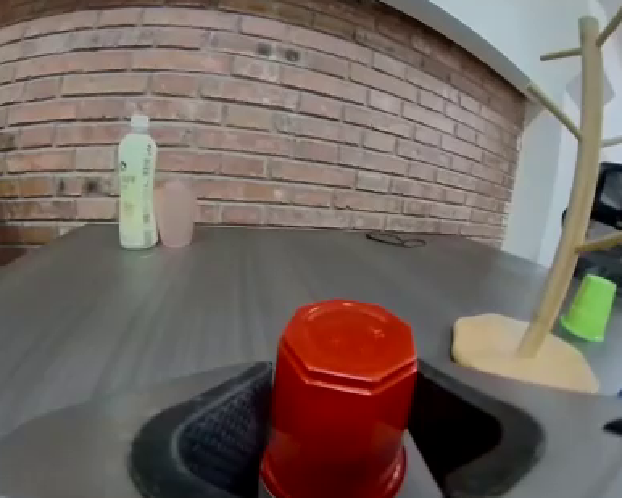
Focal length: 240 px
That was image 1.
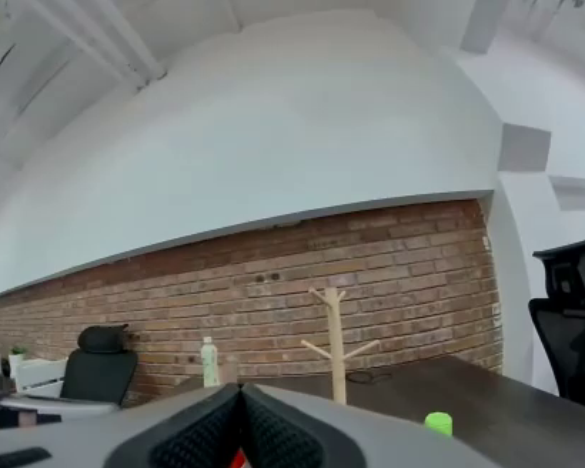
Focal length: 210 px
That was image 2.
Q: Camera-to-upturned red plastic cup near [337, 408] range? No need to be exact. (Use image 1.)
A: 8 centimetres
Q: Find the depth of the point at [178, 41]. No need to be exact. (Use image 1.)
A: 43 centimetres
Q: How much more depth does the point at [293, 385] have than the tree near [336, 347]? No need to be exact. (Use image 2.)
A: 36 centimetres
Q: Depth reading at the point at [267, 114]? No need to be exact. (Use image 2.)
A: 106 centimetres
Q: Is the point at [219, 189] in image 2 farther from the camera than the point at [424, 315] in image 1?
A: Yep
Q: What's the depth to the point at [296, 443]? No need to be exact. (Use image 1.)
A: 8 centimetres
